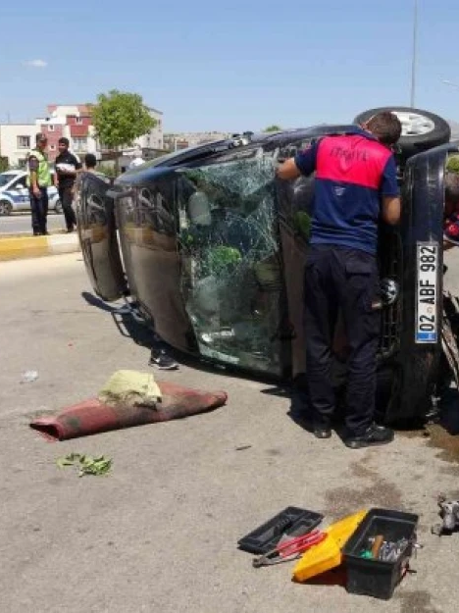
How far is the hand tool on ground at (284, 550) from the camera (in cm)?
330.1
